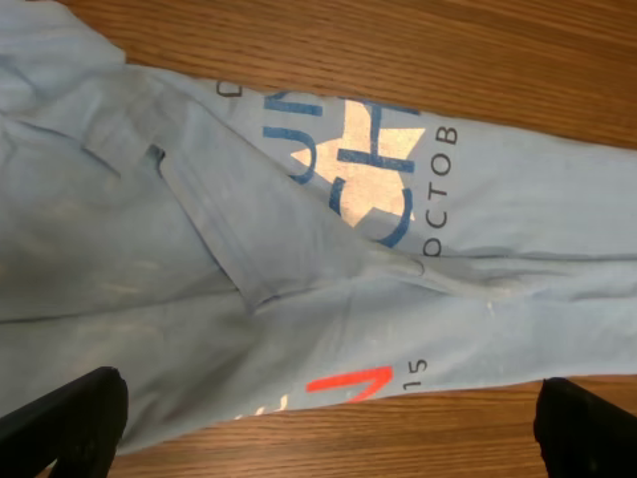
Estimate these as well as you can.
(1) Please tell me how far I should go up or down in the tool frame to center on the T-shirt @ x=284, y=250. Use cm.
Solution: You'd move 4.2 cm down.
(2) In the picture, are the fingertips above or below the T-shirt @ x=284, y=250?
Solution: The fingertips appear below the T-shirt @ x=284, y=250 in the picture.
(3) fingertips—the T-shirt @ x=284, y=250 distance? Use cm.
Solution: Close to 15.8 cm.
